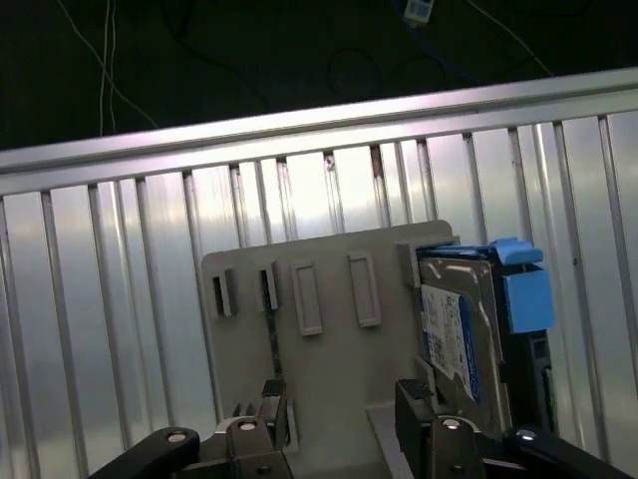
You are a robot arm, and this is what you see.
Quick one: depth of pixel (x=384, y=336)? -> It's roughly 322 mm from the lens.
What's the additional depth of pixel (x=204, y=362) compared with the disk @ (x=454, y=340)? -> About 92 mm.
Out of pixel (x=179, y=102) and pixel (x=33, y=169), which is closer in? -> Pixel (x=33, y=169) is closest.
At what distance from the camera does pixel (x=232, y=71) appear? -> The camera is 1162 mm from pixel (x=232, y=71).
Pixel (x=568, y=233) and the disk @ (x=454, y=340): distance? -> I get 181 mm.
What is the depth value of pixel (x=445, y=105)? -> 332 mm or so.
